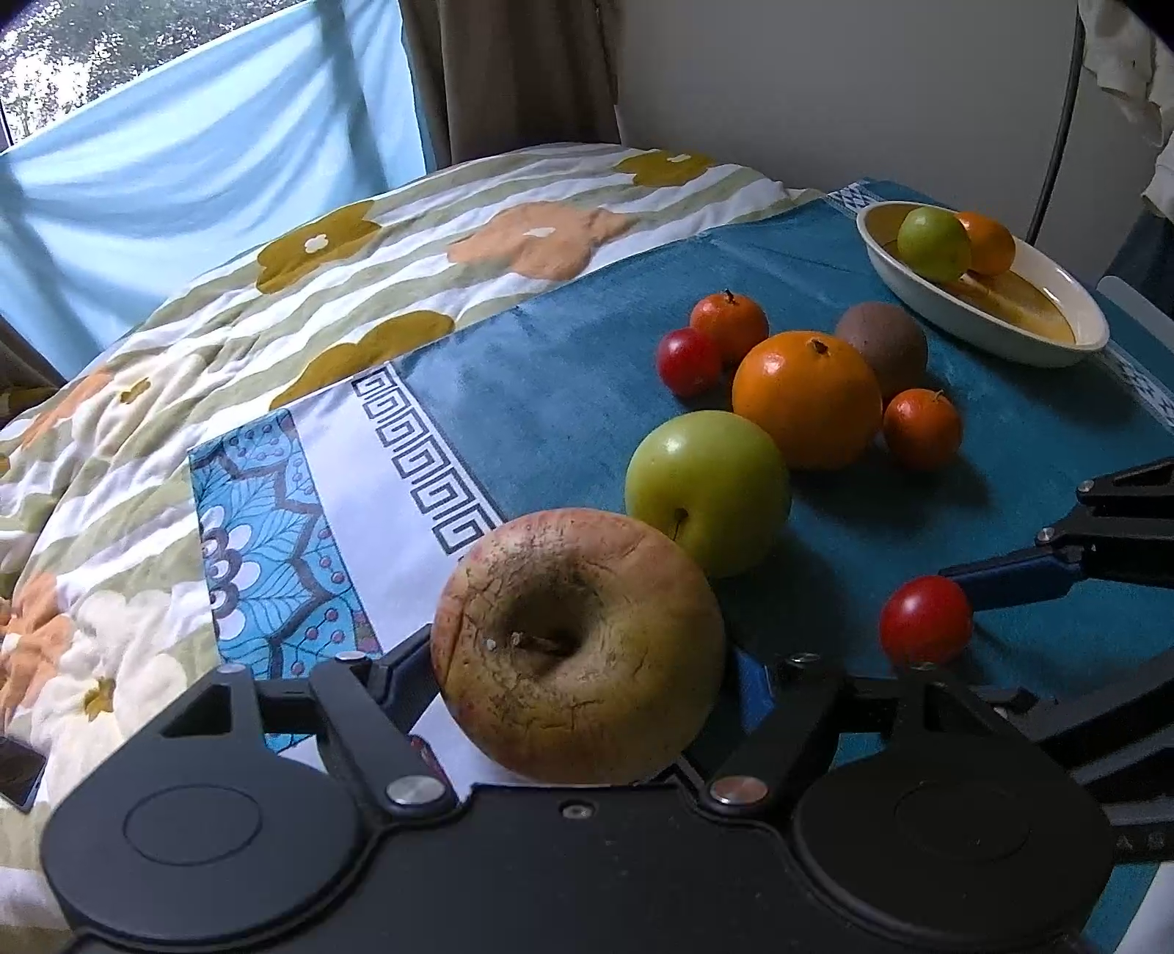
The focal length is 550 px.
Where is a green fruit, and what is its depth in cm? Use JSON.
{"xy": [934, 244], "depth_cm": 27.0}
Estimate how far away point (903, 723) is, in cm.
7.0
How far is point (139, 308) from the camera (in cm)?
101.2
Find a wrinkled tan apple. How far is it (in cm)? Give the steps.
Position in the image: (578, 646)
Edge pixels: (431, 643), (725, 648)
Size in pixels = √((725 − 431)² + (648 − 643)²) = 294 px
Physical size ≈ 6.9 cm
Distance = focal length × physical size / size in pixels = 550 × 6.9 / 294 = 12.9 cm
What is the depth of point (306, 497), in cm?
23.1
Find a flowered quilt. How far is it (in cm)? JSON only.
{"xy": [221, 353], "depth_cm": 71.8}
